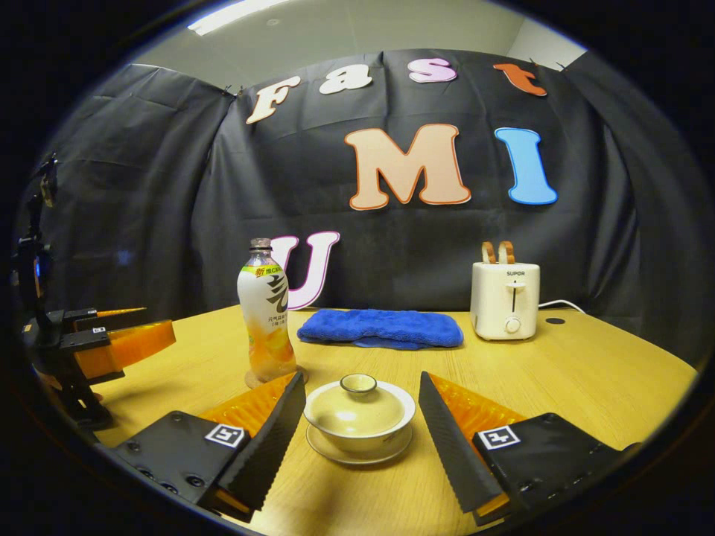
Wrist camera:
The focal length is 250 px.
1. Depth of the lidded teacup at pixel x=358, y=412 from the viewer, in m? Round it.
0.15 metres.
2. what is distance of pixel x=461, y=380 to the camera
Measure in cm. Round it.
29 centimetres.
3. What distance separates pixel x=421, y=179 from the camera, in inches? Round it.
27 inches.
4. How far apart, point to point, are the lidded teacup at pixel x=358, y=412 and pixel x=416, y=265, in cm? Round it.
63 centimetres.
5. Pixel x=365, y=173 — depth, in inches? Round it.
29 inches.
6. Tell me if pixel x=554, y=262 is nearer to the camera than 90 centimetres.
Yes.
